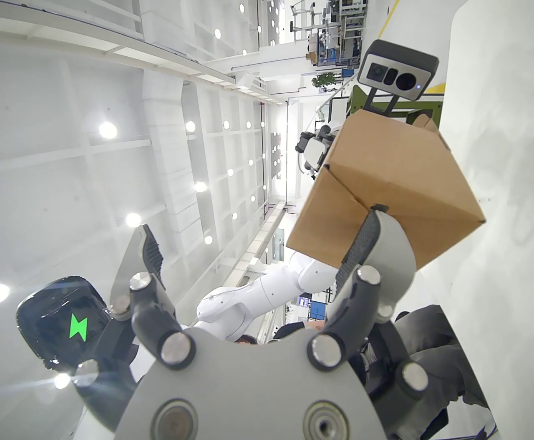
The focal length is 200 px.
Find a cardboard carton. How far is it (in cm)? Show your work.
Pixel: (403, 167)
Edges: (324, 166), (469, 233)
Span in pixels = √((469 - 324)² + (233 - 166)²) = 160 px
Real span ≈ 8.0 cm
Distance from the camera = focal length × real span / span in pixels = 200 × 8.0 / 160 = 10.0 cm
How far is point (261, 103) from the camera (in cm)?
666.8
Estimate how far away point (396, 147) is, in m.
0.122
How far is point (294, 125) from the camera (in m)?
6.160
